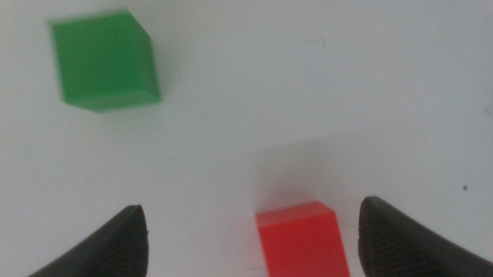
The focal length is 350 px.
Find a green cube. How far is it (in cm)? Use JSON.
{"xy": [105, 58], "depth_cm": 21.4}
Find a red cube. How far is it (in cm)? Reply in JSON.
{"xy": [302, 245], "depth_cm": 20.8}
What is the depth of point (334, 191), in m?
0.262
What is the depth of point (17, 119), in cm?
25.8
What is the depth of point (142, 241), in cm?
11.2
